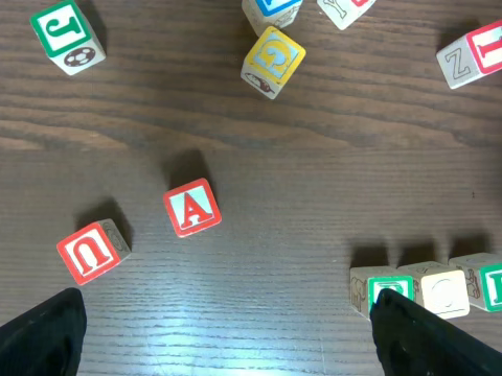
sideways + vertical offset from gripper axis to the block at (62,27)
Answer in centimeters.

left by 10.2 cm; up by 7.0 cm

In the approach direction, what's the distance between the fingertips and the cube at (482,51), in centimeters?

~17.0 cm

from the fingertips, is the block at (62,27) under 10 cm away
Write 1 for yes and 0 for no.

0

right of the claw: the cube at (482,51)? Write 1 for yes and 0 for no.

1

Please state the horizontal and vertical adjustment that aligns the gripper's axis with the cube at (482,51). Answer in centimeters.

right by 17.0 cm; up by 5.6 cm

